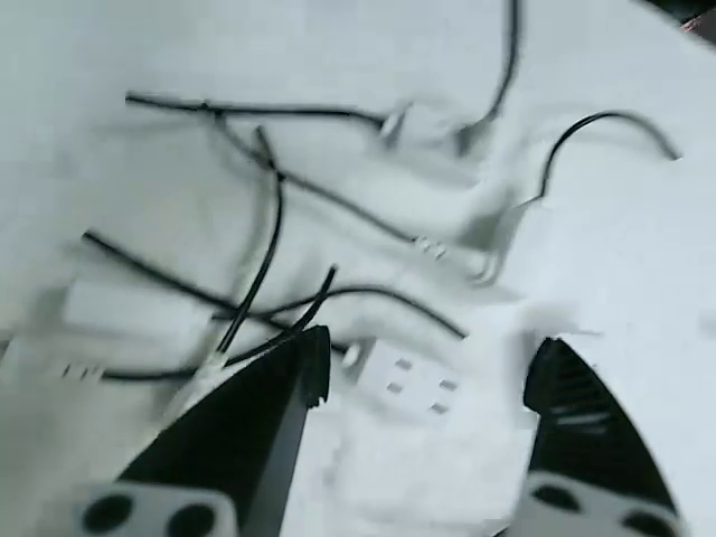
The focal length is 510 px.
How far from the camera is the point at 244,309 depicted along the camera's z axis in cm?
24.1

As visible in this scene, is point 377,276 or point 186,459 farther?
point 377,276

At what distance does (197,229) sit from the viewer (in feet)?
0.829

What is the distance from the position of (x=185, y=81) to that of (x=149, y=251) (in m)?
0.092

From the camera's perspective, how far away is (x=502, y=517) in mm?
247

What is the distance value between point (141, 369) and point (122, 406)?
1.8 centimetres

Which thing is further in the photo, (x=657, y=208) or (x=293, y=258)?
(x=657, y=208)

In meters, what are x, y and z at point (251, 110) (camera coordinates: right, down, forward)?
(-0.052, -0.079, 0.266)

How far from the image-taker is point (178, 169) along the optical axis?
10.12 inches

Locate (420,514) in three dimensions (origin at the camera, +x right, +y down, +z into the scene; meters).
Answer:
(0.032, 0.120, 0.243)

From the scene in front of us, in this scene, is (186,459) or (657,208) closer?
(186,459)

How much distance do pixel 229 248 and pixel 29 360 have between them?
4.04 inches

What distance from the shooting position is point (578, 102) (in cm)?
29.3

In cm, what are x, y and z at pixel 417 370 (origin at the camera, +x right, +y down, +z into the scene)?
(3.0, 5.0, 23.3)

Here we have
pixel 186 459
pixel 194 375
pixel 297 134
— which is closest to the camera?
pixel 186 459

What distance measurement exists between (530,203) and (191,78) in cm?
18.4

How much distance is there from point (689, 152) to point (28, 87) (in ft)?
1.191

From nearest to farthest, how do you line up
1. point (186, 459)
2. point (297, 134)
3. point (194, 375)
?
1. point (186, 459)
2. point (194, 375)
3. point (297, 134)

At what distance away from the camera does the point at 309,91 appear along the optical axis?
274 mm

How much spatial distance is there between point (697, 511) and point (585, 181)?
18.2 cm

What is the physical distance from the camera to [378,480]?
243 millimetres

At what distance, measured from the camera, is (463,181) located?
0.271m

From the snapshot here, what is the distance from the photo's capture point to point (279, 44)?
27.7 centimetres
